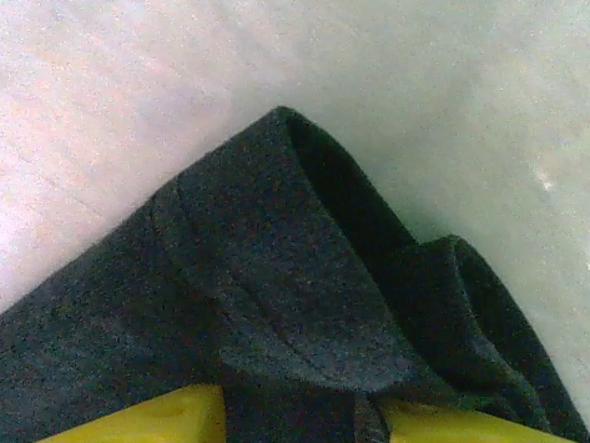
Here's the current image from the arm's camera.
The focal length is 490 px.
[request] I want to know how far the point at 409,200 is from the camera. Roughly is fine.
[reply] 0.07 m or so.
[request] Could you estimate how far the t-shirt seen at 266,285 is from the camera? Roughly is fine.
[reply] I'd say 0.07 m.
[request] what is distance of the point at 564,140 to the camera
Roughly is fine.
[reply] 0.07 m.
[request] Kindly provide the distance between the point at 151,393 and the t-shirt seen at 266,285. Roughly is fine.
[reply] 0.04 m or so.
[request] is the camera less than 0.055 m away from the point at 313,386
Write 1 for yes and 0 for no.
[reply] 0
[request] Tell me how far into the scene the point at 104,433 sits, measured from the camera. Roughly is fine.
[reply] 0.07 m or so.
